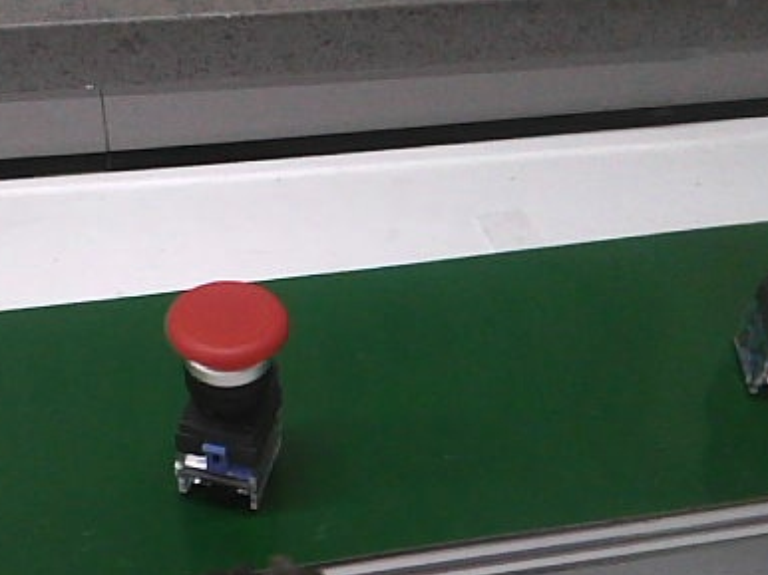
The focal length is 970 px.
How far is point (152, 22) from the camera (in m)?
0.539
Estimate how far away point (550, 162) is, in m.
0.619
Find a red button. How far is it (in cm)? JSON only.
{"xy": [227, 325], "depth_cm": 29.6}
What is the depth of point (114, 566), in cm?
32.8
